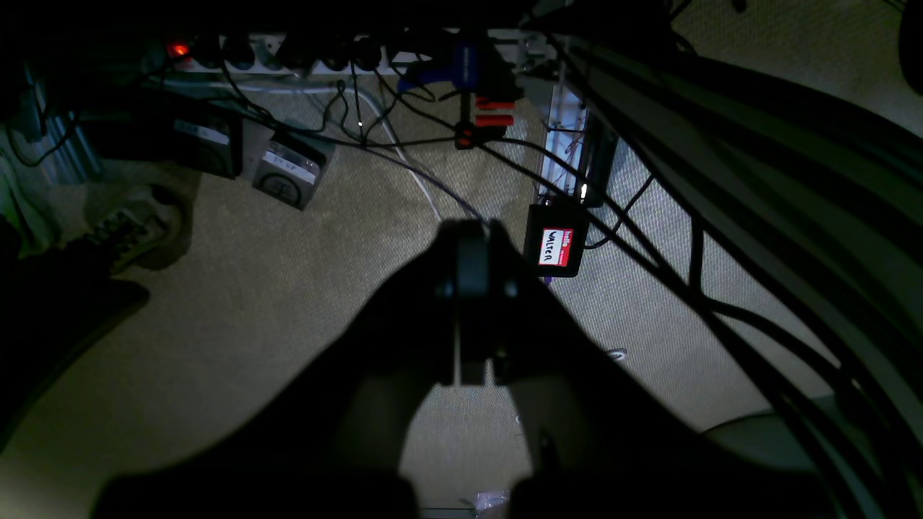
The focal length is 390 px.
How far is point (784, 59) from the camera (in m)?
0.621
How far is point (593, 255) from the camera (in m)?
0.787
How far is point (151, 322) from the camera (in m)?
0.884
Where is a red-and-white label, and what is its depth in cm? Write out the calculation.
Pixel: (554, 248)
Endpoints: (553, 265), (559, 227)
Span in pixels = sqrt((559 - 553)**2 + (265 - 227)**2) = 38 px
Actual span ~ 6.8 cm
Distance = focal length * actual span / span in pixels = 390 * 6.8 / 38 = 69.8 cm
